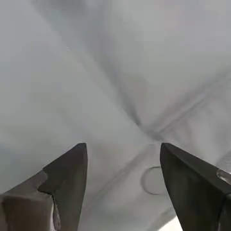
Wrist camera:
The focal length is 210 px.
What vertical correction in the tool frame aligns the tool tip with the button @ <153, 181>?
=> down: 4.4 cm
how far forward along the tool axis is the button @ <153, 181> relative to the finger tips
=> 3.5 cm
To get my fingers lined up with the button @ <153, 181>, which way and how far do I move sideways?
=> right: 2.7 cm
